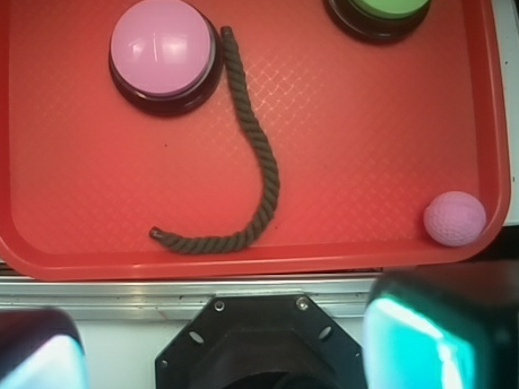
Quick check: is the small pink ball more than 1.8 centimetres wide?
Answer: Yes.
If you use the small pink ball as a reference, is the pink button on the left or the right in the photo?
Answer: left
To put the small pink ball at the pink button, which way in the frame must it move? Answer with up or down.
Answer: up
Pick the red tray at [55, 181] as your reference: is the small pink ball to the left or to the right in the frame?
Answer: right
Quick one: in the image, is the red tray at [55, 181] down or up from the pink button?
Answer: down
